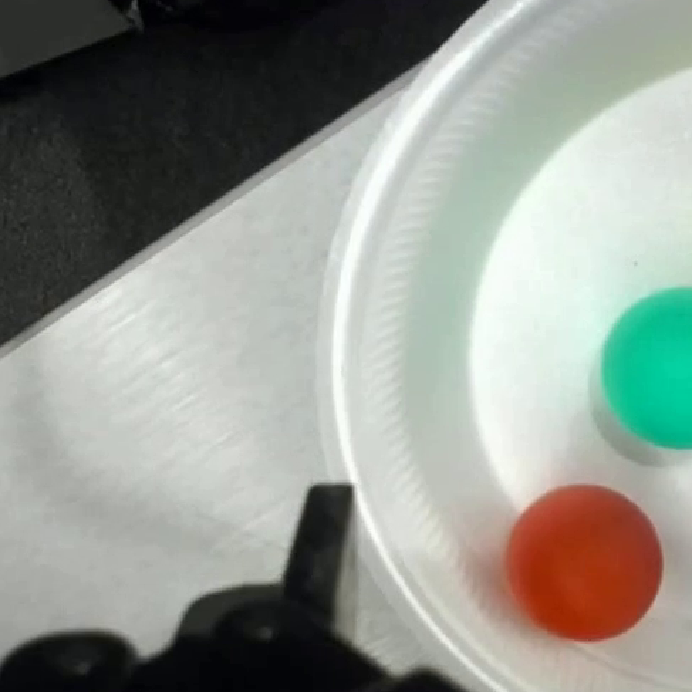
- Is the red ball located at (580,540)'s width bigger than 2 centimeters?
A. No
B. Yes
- B
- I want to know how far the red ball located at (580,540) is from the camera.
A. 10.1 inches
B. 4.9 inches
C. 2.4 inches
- A
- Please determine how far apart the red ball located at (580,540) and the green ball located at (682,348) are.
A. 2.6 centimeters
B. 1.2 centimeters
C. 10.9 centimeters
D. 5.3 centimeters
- D
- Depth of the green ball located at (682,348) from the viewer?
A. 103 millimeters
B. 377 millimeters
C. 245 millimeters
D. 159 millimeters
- C
